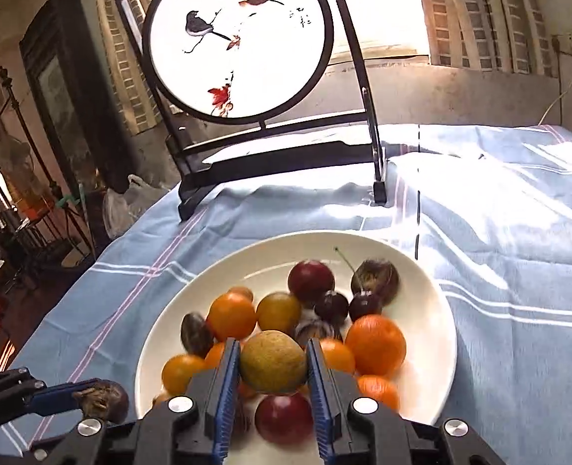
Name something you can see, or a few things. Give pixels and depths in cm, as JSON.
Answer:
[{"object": "yellow-green fruit", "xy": [273, 360], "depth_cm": 10.6}]

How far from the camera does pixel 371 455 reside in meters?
0.06

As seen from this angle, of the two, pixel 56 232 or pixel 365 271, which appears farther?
pixel 56 232

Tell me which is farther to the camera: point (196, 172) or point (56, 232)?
point (56, 232)

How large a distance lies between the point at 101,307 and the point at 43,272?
10.208 feet

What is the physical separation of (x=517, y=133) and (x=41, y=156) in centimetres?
248.0

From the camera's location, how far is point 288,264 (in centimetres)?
31.3

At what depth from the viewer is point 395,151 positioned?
1.699ft

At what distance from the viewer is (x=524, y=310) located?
7.90 inches

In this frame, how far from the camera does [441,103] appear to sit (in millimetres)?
921

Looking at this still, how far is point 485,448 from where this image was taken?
0.05 metres

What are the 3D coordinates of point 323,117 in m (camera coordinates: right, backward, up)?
(0.056, -0.435, 0.173)

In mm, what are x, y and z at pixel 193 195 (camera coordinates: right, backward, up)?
(-172, -554, 72)

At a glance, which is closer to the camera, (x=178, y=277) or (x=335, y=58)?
(x=178, y=277)

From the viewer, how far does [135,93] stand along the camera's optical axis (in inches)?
42.22

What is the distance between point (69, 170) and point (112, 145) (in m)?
0.47

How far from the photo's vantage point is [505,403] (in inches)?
5.47
